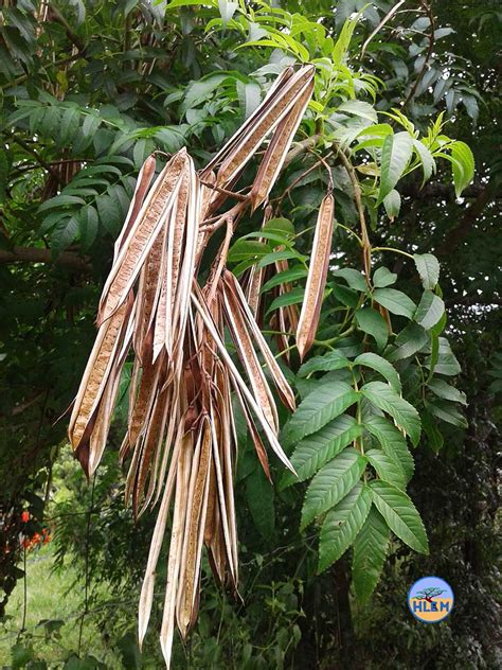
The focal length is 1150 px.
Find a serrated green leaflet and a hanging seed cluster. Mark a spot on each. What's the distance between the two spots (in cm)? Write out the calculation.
Serrated green leaflet: pixel (370, 554), depth ≈ 108.7 cm
Hanging seed cluster: pixel (192, 354), depth ≈ 109.2 cm
Difference across the image ≈ 25.2 cm
Depth difference = 109.2 − 108.7 = 0.5 cm
Straight-line distance = √(difference across the image² + depth difference²) = √(25.2² + 0.5²) = 25.2 cm
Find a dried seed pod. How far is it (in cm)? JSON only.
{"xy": [316, 278], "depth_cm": 118.4}
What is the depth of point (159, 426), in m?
1.093
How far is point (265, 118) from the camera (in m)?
1.226
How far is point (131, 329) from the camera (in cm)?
107.8
